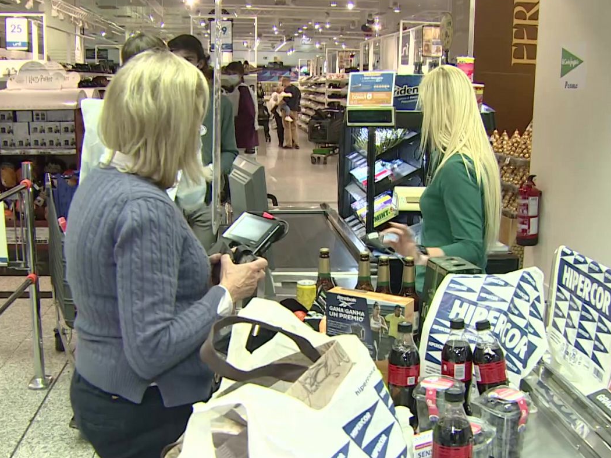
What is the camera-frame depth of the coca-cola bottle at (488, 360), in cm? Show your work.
Opposite edges: (482, 319), (493, 388)
True size across the view ≈ 15.8 cm
Size in pixels = √((493 − 482)² + (388 − 319)²) = 70 px
Focal length ≈ 720 px
Distance from the camera = focal length × true size ÷ size in pixels = 720 × 15.8 ÷ 70 = 162.5 cm
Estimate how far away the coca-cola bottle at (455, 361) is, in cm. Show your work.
Opposite edges: (454, 317), (467, 404)
True size across the view ≈ 20.0 cm
Size in pixels = √((467 − 454)² + (404 − 317)²) = 88 px
Distance from the camera = focal length × true size ÷ size in pixels = 720 × 20.0 ÷ 88 = 163.6 cm
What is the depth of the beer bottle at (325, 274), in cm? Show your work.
Opposite edges: (325, 247), (326, 291)
True size across the view ≈ 13.3 cm
Size in pixels = √((326 − 325)² + (291 − 247)²) = 44 px
Distance from the camera = focal length × true size ÷ size in pixels = 720 × 13.3 ÷ 44 = 217.6 cm
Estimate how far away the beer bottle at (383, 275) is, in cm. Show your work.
Opposite edges: (386, 257), (383, 293)
True size across the view ≈ 10.2 cm
Size in pixels = √((386 − 383)² + (293 − 257)²) = 36 px
Distance from the camera = focal length × true size ÷ size in pixels = 720 × 10.2 ÷ 36 = 204.0 cm
